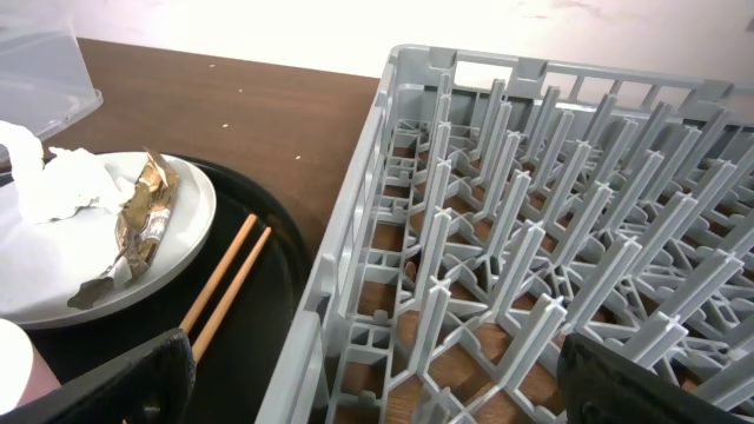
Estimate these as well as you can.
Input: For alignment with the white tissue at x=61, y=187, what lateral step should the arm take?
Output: 0.247 m left, approximately.
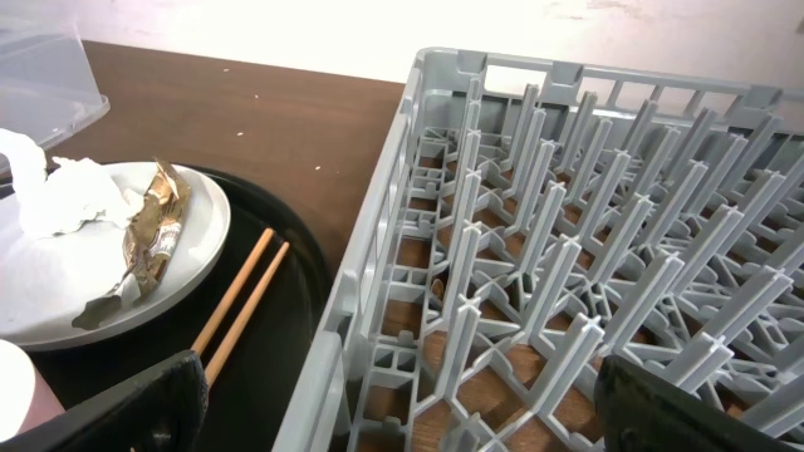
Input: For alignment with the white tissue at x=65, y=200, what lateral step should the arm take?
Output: 0.245 m left, approximately.
